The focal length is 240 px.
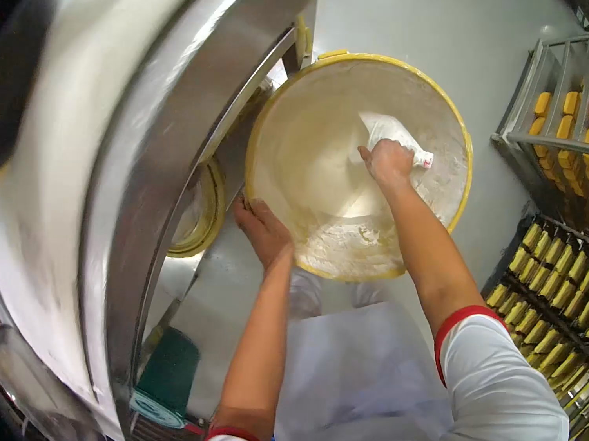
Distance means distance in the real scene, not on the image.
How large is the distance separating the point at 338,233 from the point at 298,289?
0.267 m

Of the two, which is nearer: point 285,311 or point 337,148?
point 285,311

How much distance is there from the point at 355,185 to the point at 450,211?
1.340ft

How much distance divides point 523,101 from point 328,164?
990 millimetres

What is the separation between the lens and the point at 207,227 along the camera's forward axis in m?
0.772

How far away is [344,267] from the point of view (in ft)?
1.666

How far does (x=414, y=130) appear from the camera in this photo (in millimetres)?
551

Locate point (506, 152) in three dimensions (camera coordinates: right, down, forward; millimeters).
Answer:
(993, -336, 788)

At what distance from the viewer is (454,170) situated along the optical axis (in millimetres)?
440

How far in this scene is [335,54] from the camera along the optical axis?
35.2 centimetres

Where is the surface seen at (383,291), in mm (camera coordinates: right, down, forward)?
(267, 220, 685)

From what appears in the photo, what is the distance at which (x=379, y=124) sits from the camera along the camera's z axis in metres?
0.519

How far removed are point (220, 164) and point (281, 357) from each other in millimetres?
611

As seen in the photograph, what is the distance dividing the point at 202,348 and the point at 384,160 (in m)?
1.616

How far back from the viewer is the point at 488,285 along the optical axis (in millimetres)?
1086

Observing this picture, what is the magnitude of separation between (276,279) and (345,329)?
11.28 inches

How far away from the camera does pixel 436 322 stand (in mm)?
252

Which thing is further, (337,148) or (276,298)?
(337,148)

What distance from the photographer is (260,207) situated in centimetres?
41.6

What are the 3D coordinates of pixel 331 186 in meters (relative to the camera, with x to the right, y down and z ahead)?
(0.123, -0.116, 0.809)
